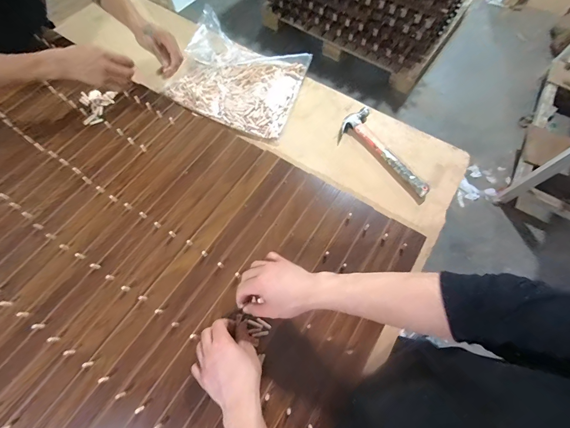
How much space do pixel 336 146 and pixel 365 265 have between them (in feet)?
0.980

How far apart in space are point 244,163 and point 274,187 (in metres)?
0.090

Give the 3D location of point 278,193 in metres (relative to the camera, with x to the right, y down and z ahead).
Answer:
(-0.015, -0.045, 0.601)

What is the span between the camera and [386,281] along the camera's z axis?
1.260 feet

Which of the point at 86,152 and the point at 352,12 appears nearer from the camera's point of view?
the point at 86,152

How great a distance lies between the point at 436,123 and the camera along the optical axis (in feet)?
6.085

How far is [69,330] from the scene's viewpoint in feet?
1.568

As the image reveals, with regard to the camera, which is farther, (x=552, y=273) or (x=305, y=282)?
(x=552, y=273)

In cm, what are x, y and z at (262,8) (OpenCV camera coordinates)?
(-15.1, -138.8, 187.0)

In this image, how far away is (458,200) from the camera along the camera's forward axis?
155.4 cm

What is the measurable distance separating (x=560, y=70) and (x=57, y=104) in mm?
2548

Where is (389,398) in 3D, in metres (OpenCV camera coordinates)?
(0.143, 0.251, 0.376)

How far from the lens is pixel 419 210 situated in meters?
0.608

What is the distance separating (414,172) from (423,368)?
42.8 centimetres

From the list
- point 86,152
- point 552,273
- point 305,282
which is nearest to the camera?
point 305,282

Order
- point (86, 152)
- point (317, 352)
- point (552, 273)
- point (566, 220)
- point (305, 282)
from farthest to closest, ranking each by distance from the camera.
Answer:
point (552, 273), point (566, 220), point (86, 152), point (317, 352), point (305, 282)

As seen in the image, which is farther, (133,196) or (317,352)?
(133,196)

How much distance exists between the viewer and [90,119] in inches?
26.28

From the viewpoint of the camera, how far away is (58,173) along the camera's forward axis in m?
0.616

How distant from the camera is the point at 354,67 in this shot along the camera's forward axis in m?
1.893

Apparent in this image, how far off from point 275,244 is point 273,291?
0.145 meters

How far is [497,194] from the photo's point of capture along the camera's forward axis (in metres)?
1.541

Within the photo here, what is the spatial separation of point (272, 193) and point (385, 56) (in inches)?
61.91
